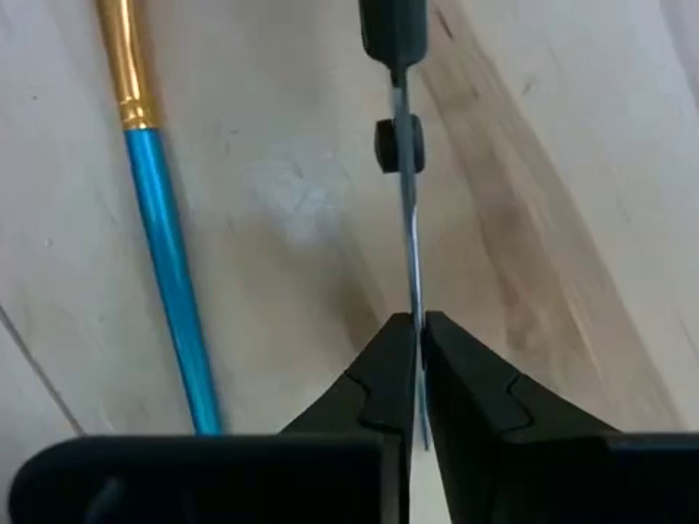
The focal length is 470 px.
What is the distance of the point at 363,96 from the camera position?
0.098m

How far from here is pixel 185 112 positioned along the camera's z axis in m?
0.102

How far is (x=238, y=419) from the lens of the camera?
11.8 cm

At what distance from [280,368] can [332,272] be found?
0.027 metres

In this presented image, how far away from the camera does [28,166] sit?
0.108 m

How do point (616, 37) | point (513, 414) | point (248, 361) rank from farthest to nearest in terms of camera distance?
point (248, 361) > point (616, 37) > point (513, 414)

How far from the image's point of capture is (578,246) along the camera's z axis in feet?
0.329

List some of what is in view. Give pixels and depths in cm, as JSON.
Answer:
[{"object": "blue-handled paintbrush", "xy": [168, 248], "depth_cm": 10.4}, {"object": "thin metal scissor blade", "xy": [412, 262], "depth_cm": 10.1}]

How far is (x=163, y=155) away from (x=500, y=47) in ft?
0.241

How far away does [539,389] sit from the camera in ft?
0.223

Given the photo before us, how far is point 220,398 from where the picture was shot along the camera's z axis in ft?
0.382

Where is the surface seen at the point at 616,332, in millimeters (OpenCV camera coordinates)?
(61, 16, 104)

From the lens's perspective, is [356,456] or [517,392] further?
[517,392]

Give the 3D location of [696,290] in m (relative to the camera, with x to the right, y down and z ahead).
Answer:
(0.077, 0.006, 0.100)

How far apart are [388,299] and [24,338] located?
8.7 centimetres

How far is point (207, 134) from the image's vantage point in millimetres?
102

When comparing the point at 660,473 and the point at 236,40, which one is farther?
the point at 236,40

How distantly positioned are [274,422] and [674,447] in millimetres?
97
